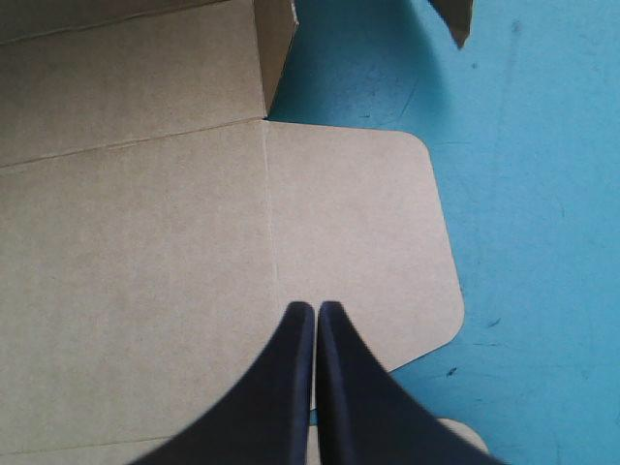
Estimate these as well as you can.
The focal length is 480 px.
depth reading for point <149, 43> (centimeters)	34.0
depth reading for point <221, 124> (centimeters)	31.0
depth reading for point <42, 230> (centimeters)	30.2
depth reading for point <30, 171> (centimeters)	31.8
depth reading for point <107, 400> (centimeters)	26.1
